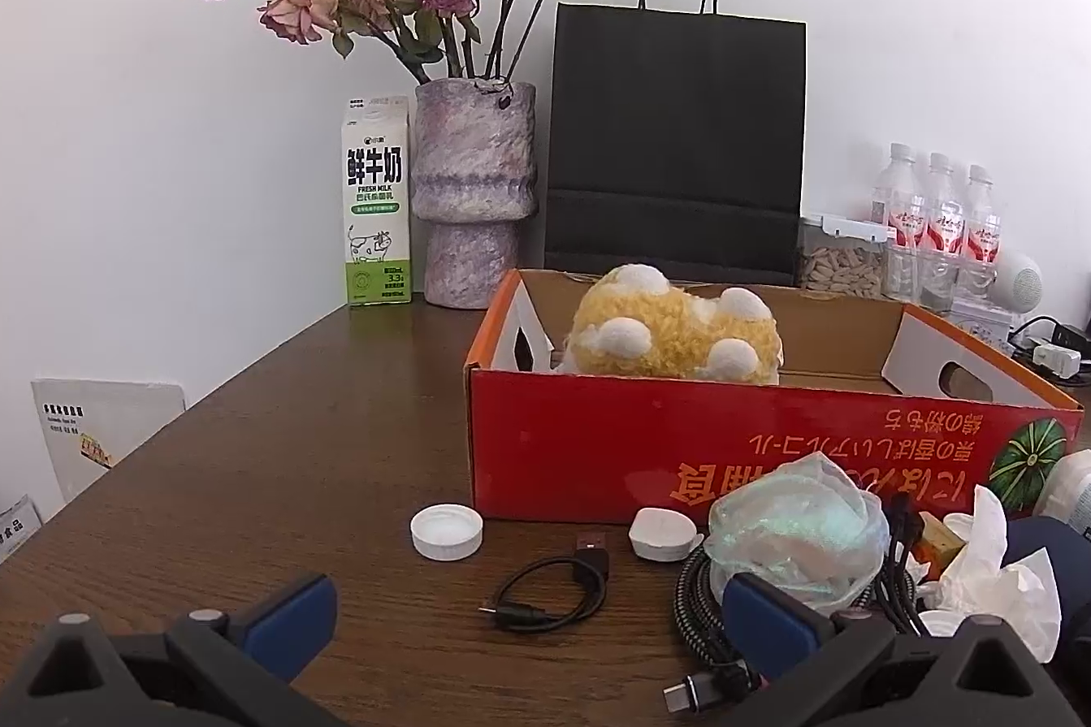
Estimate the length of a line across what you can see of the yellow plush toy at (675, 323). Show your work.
Real size ≈ 9.8 cm
Opposite edges: (573, 317), (778, 330)
Size in pixels = √((778 − 573)² + (330 − 317)²) = 205 px
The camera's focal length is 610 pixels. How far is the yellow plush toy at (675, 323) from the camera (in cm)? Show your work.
Distance from the camera = focal length × real size / size in pixels = 610 × 9.8 / 205 = 29.2 cm
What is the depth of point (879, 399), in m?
0.230
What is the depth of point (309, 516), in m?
0.269
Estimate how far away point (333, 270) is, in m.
0.732
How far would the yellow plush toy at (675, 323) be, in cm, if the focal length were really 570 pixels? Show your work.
Distance from the camera = focal length × real size / size in pixels = 570 × 9.8 / 205 = 27.2 cm
